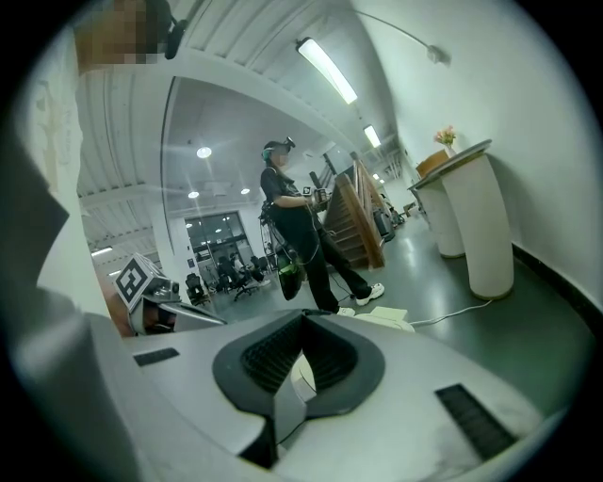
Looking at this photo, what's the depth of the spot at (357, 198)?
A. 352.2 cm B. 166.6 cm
B
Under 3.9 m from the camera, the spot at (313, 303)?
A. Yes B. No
A
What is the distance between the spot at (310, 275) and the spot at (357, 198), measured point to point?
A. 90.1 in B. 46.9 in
B
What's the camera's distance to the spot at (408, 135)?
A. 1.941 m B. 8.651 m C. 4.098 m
A
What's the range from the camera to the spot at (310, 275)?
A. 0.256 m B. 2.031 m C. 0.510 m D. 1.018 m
D
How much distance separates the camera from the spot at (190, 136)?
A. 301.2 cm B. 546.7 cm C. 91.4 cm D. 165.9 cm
A
